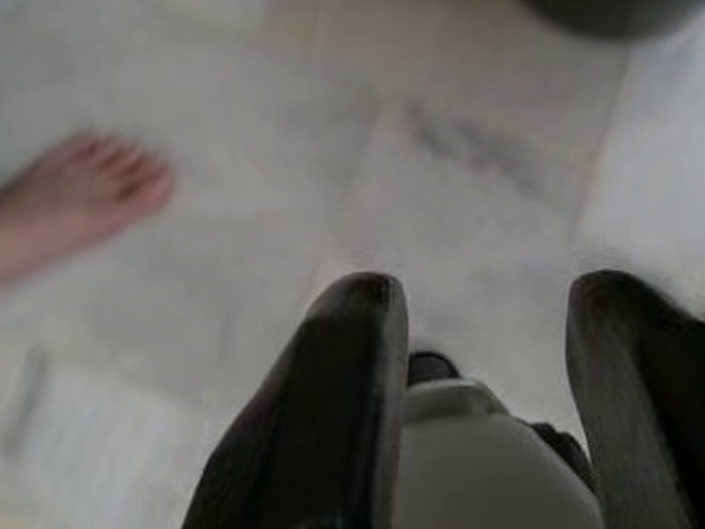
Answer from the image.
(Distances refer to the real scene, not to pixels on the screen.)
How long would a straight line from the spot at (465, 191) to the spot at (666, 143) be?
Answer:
0.184 metres
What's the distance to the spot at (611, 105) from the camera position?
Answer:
0.618 metres
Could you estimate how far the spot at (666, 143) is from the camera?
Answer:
0.610 metres
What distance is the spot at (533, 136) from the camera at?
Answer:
0.625 metres
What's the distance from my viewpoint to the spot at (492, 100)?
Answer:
0.632 metres
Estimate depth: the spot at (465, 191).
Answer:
0.631 metres
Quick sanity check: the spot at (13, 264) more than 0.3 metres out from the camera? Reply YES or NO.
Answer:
YES
